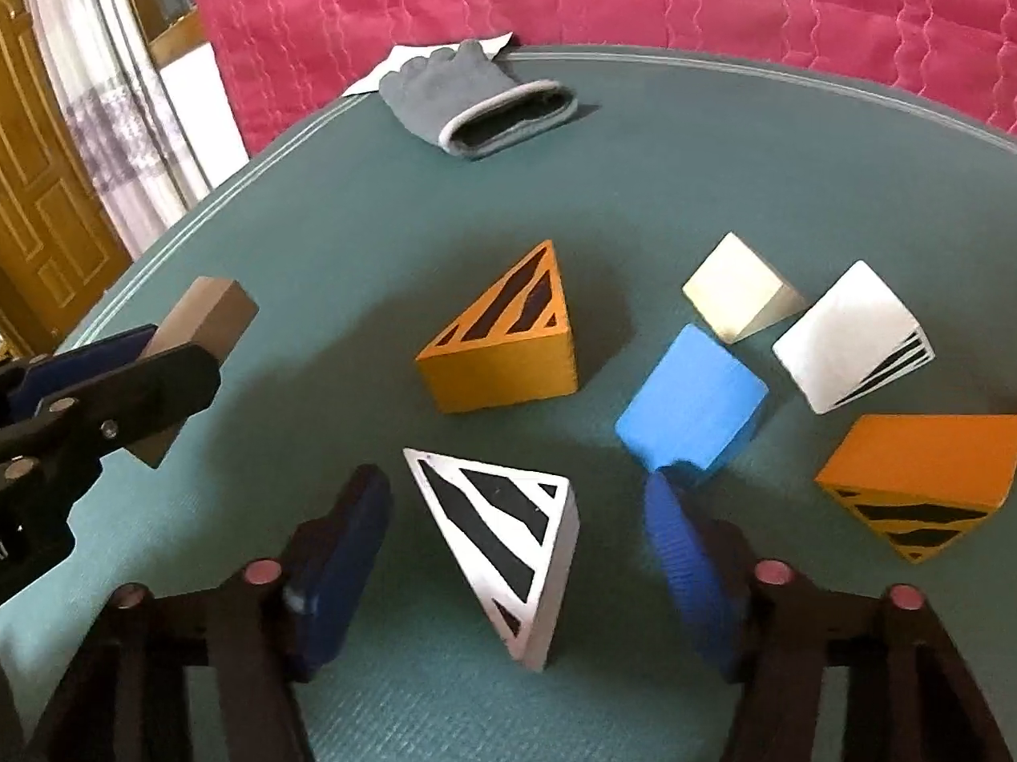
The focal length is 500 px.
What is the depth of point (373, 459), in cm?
14.7
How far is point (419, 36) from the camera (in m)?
0.446
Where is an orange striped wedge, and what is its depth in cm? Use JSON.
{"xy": [506, 339], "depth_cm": 13.0}
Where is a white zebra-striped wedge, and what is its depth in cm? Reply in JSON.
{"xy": [506, 539], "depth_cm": 9.4}
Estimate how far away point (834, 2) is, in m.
0.253
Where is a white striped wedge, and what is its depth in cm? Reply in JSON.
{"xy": [847, 339], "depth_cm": 12.2}
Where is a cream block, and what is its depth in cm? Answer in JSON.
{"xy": [739, 287], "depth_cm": 14.8}
